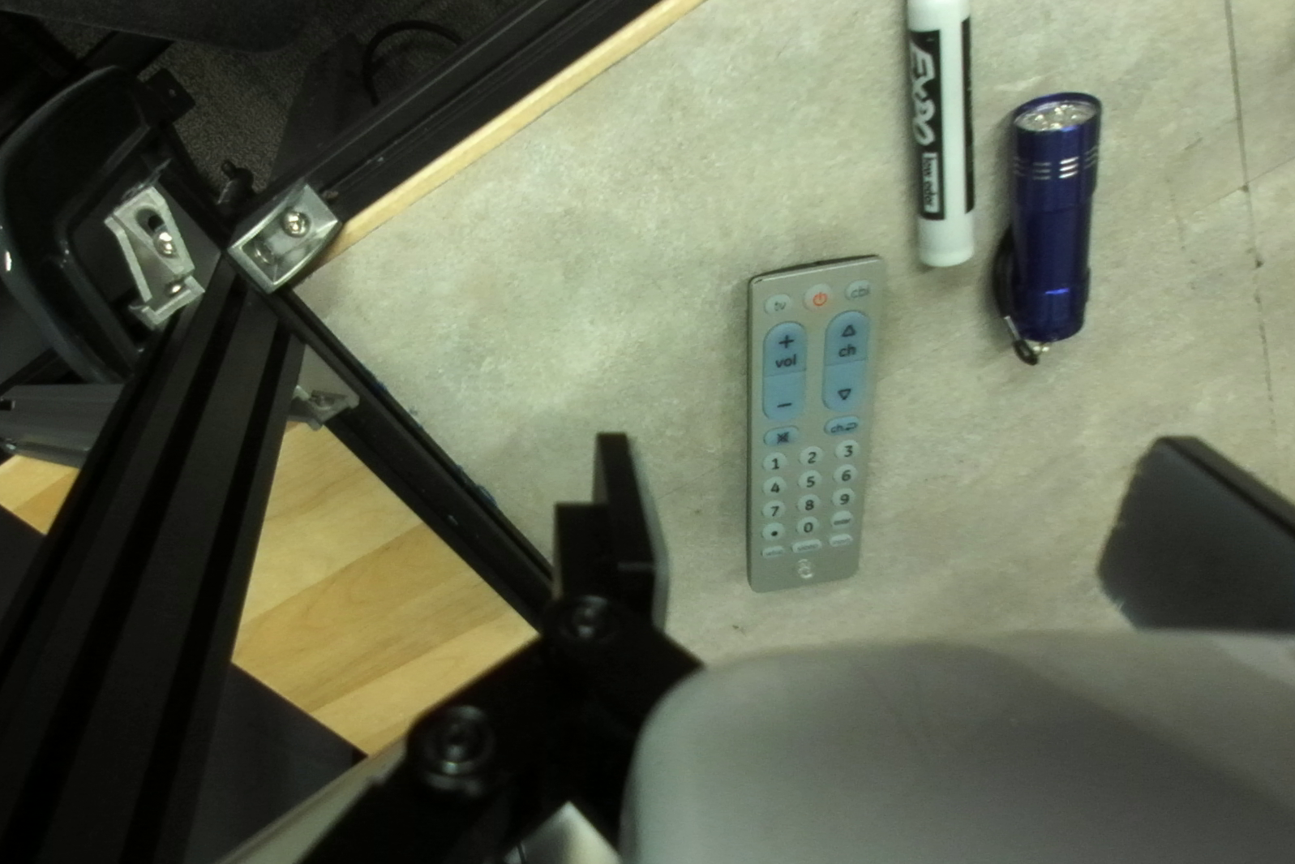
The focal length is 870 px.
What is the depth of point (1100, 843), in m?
0.06
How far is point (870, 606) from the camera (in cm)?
44.0
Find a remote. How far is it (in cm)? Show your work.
Pixel: (815, 425)
Opposite edges: (748, 423), (870, 424)
Size in the image = sqrt((870 - 748)**2 + (424 - 423)**2) = 122 px
True size ~ 4.9 cm
Distance = focal length * true size / size in the image = 870 * 4.9 / 122 = 34.9 cm
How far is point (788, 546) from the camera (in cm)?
36.9
